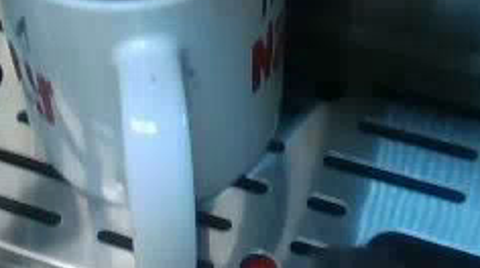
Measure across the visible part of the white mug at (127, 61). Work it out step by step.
Real size ~ 7.7 cm
Endpoints: (11, 57), (282, 67)
Apparent size = sqrt((282 - 11)**2 + (67 - 57)**2) = 271 px
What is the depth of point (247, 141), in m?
0.362
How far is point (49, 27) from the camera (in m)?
0.313
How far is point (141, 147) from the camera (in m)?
0.292
